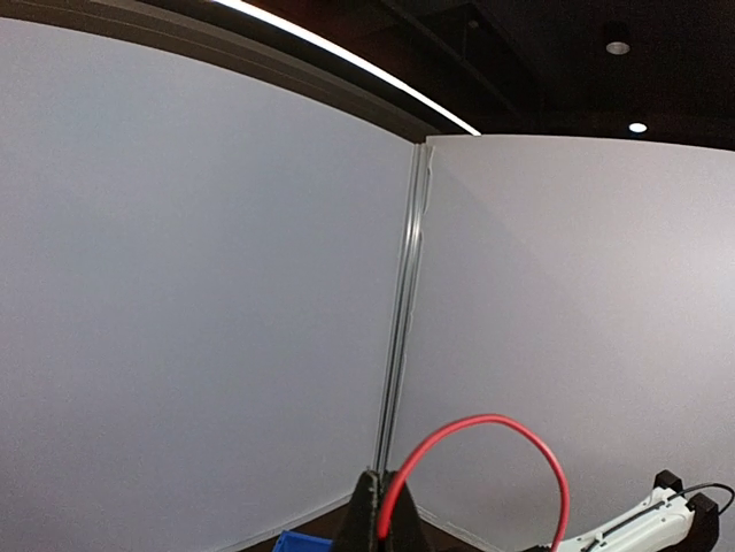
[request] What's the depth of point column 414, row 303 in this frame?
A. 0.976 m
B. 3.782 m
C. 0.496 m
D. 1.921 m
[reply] A
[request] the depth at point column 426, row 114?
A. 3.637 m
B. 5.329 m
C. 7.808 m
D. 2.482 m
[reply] A
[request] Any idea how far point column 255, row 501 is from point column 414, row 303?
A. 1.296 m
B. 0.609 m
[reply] B
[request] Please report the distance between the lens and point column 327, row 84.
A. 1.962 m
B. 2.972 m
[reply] B
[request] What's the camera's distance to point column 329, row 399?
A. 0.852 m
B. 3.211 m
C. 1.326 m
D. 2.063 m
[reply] A
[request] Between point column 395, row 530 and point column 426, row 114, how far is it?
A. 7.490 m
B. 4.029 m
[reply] B
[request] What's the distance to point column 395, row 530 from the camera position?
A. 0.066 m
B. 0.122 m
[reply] A
